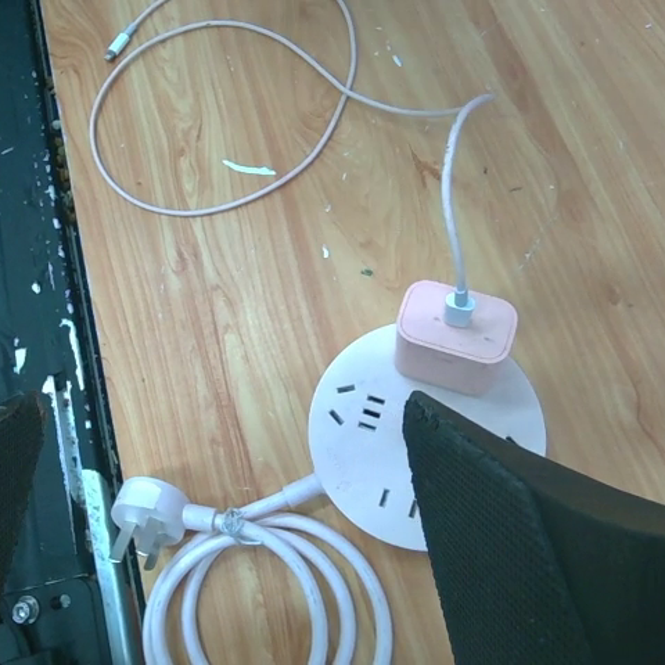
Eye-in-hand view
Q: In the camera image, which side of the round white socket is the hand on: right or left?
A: left
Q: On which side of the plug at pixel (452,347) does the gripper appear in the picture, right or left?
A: left
